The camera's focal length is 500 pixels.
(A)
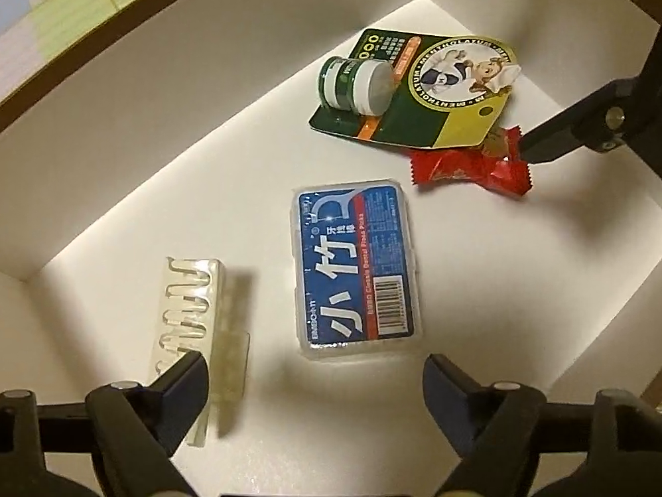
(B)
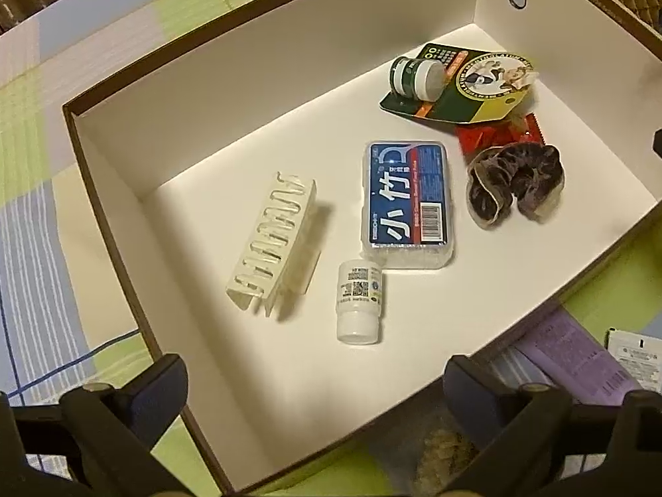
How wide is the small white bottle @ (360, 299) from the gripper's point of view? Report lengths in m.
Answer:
Somewhere near 0.028 meters.
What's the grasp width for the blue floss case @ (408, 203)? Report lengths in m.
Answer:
That'd be about 0.054 meters.
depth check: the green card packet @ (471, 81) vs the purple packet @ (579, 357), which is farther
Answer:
The green card packet is deeper.
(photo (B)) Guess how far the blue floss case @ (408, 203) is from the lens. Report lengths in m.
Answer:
It's 0.306 meters away.
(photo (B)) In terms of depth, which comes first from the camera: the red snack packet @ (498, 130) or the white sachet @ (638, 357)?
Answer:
The white sachet is nearer the lens.
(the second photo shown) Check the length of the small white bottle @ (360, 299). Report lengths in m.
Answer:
around 0.051 meters
